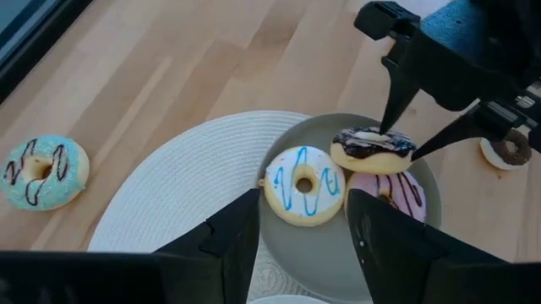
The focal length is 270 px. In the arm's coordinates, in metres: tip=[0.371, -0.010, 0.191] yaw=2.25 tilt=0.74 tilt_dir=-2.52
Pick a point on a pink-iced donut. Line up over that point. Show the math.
Pink-iced donut: at (397, 186)
Going straight down, the gripper lands at: (273, 240)
Gap right in the picture ~ 0.129 m
Gap up in the picture ~ 0.053 m
Picture right, in the arm's axes = (cos(yaw), sin(yaw)) = (cos(2.25), sin(2.25)) = (-0.628, 0.778)
Picture up, in the arm's axes = (-sin(yaw), cos(yaw)) = (-0.778, -0.628)
Move = gap right * picture right + gap up * picture up = 0.129 * (-0.628, 0.778) + 0.053 * (-0.778, -0.628) = (-0.122, 0.067) m
New position = tip + move = (0.371, -0.010) + (-0.122, 0.067) = (0.249, 0.057) m
Distance to move = sqrt((-0.122)**2 + 0.067**2) = 0.139 m
Lined up to begin with (within 0.02 m)? 0.139 >= 0.02, so no
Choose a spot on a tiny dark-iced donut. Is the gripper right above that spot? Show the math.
Tiny dark-iced donut: at (367, 152)
Going straight down, the gripper lands at: (273, 240)
Gap right in the picture ~ 0.086 m
Gap up in the picture ~ 0.076 m
Picture right, in the arm's axes = (cos(yaw), sin(yaw)) = (cos(2.25), sin(2.25)) = (-0.628, 0.778)
Picture up, in the arm's axes = (-sin(yaw), cos(yaw)) = (-0.778, -0.628)
Move = gap right * picture right + gap up * picture up = 0.086 * (-0.628, 0.778) + 0.076 * (-0.778, -0.628) = (-0.113, 0.019) m
New position = tip + move = (0.371, -0.010) + (-0.113, 0.019) = (0.258, 0.009) m
Distance to move = sqrt((-0.113)**2 + 0.019**2) = 0.115 m
Lined up (within 0.02 m)? 0.115 >= 0.02, so no
